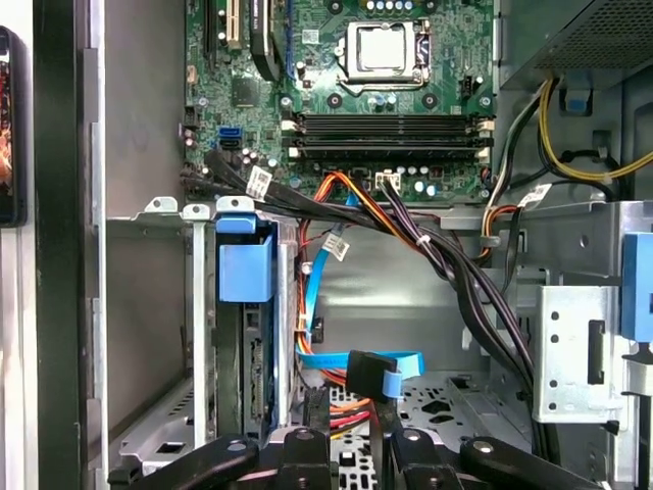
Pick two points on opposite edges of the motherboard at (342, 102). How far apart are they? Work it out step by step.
Real size ≈ 24.4 cm
Opposite edges: (186, 102), (493, 102)
Apparent size = 493 - 186 = 307 px
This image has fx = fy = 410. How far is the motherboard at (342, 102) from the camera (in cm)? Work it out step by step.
Depth = focal length × real size / apparent size = 410 × 24.4 / 307 = 32.6 cm
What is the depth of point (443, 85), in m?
0.318
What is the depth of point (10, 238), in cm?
35.1
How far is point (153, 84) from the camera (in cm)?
27.2
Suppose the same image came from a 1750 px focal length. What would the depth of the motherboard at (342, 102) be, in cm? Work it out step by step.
Depth = focal length × real size / apparent size = 1750 × 24.4 / 307 = 139.1 cm
